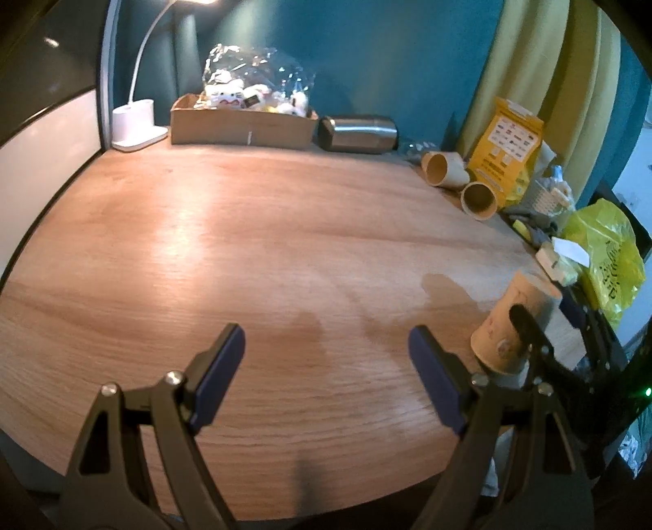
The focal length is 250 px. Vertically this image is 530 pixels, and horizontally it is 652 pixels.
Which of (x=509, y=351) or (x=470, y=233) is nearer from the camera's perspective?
(x=509, y=351)

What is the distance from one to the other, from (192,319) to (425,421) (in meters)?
0.186

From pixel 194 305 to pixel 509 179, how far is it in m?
0.619

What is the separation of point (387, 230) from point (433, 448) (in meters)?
0.244

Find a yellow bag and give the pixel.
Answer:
(603, 257)

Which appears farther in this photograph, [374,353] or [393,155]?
[393,155]

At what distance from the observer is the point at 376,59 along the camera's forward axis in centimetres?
38.7

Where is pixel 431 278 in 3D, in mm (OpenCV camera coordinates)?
(118, 14, 261)

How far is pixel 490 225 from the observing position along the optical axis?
0.420m

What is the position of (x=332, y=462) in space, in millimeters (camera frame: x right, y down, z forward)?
(5, 120, 118)

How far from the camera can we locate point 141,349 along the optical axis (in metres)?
0.130

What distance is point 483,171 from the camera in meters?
0.496

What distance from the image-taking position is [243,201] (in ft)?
0.886

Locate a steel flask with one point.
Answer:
(359, 135)

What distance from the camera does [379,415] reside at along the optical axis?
0.482 ft

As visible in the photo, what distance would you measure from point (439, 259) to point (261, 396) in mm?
255

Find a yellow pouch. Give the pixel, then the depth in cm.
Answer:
[505, 155], 42.5 cm

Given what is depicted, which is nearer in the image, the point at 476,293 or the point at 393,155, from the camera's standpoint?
the point at 476,293

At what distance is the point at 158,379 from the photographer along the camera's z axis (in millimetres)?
123

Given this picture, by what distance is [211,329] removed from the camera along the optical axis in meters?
0.160
